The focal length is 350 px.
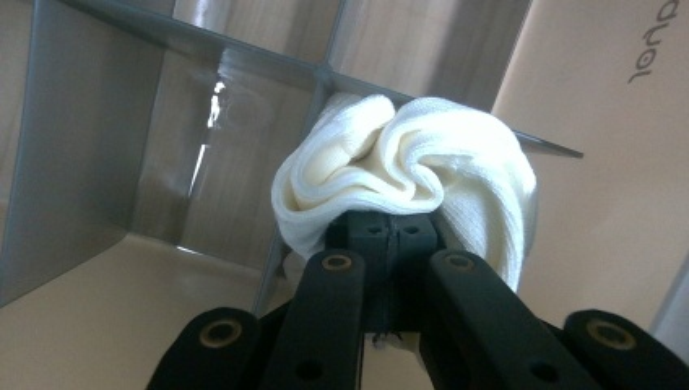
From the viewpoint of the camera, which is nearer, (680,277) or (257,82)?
(680,277)

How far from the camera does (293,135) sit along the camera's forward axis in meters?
0.121

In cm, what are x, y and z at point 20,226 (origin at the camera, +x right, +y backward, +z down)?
(-7.5, -8.2, 0.8)

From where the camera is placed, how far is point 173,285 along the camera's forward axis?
0.114 m

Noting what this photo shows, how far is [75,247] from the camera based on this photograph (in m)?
0.103

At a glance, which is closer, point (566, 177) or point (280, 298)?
point (566, 177)

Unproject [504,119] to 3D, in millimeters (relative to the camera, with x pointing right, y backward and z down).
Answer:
(53, -114, -24)

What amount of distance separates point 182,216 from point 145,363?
0.056m

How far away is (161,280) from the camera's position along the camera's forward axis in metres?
0.114

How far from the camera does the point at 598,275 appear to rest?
62mm

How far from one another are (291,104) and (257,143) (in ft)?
0.059

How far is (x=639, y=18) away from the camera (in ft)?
0.227

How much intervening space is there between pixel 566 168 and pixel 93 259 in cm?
13.7

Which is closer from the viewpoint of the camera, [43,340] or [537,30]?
[43,340]

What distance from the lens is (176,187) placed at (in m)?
0.125

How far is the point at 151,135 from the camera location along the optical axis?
12.2 cm

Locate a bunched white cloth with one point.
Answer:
(415,174)

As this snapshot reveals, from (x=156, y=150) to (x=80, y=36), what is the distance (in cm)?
4.6
